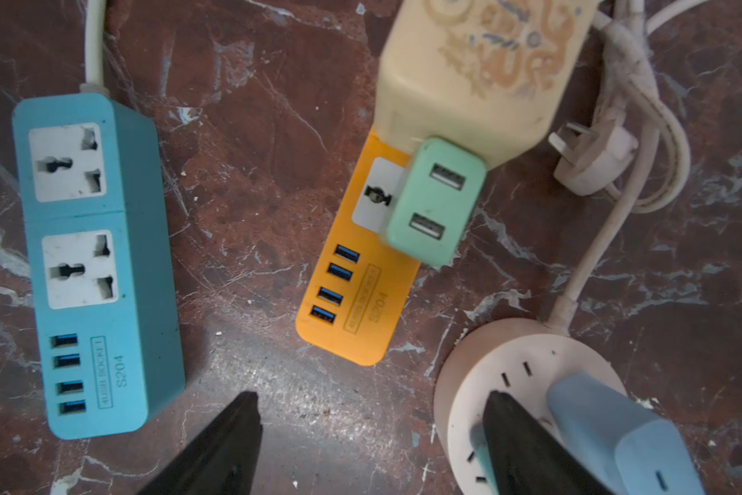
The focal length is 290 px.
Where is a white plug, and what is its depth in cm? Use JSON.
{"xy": [595, 150], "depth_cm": 15.0}
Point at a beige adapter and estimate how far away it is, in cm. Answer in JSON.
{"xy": [483, 44], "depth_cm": 8.7}
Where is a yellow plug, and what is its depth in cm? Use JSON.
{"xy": [363, 278], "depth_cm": 14.8}
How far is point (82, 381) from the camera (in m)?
0.146
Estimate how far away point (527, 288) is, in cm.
18.2
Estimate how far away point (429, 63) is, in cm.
8.8
